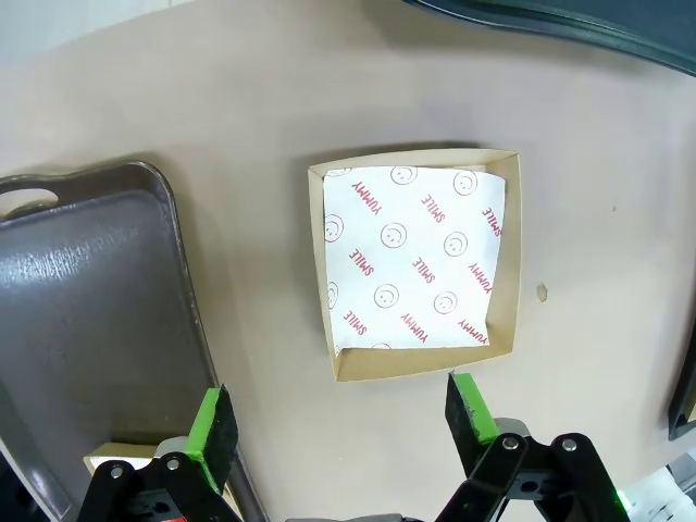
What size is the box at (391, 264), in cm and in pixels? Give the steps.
True size ~ 13.7 cm
Edges: (317, 272), (520, 251)
Size in pixels = sqrt((520 - 317)**2 + (272 - 251)**2) = 204 px
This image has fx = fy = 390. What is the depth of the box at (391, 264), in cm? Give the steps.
Depth = focal length * true size / size in pixels = 390 * 13.7 / 204 = 26.2 cm
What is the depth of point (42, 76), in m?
0.206
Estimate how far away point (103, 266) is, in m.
0.249
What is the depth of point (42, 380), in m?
0.272
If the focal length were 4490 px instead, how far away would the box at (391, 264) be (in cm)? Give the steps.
Depth = focal length * true size / size in pixels = 4490 * 13.7 / 204 = 301.5 cm
